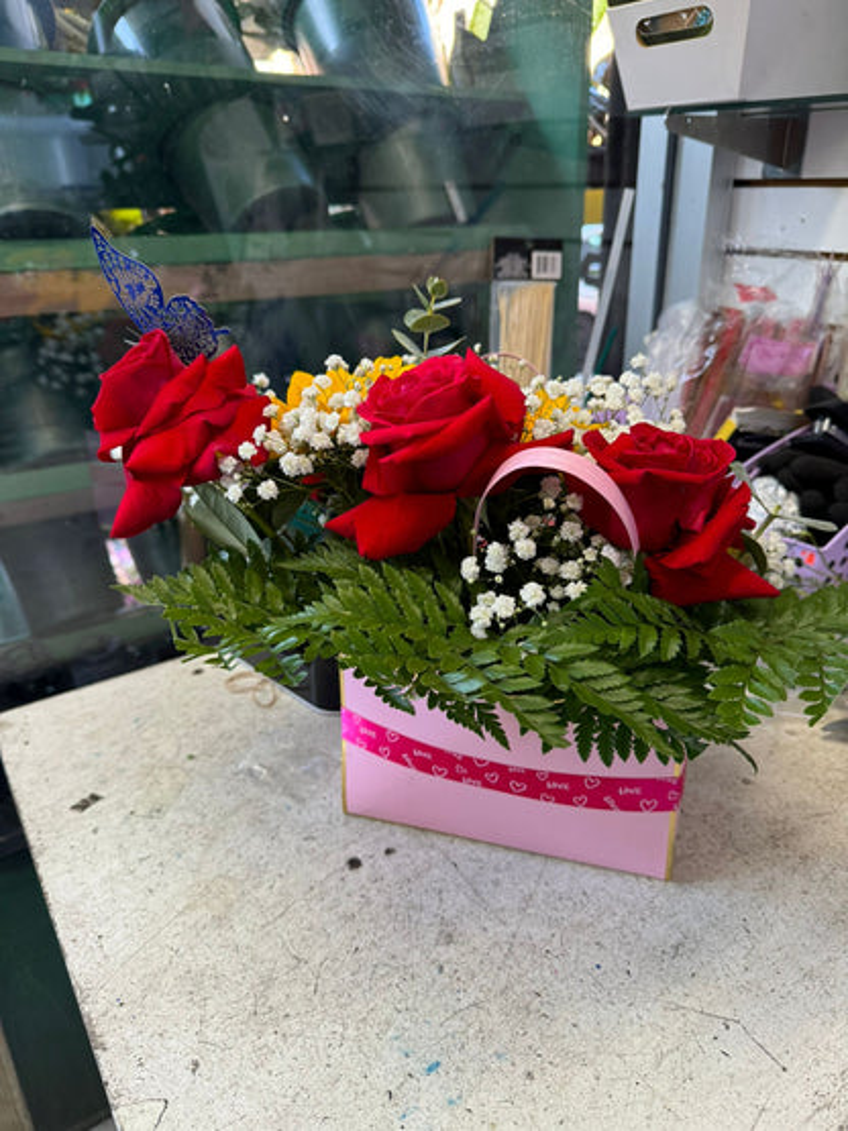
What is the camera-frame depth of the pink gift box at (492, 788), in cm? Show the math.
Edges: (342, 738), (678, 822)
Actual span across the line of sight ≈ 25.1 cm
Span in pixels = sqrt((678 - 342)^2 + (822 - 738)^2) = 346 px
Focal length ≈ 850 px
Depth = focal length * actual span / span in pixels = 850 * 25.1 / 346 = 61.7 cm
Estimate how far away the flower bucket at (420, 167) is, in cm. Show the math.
Edges: (415, 119), (415, 228)
Actual span across the line of sight ≈ 17.5 cm
Span in pixels = 228 - 119 = 109 px
Depth = focal length * actual span / span in pixels = 850 * 17.5 / 109 = 136.5 cm
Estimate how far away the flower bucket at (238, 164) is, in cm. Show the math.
Edges: (172, 172), (311, 172)
Actual span across the line of sight ≈ 19.6 cm
Span in pixels = 311 - 172 = 139 px
Depth = focal length * actual span / span in pixels = 850 * 19.6 / 139 = 119.9 cm
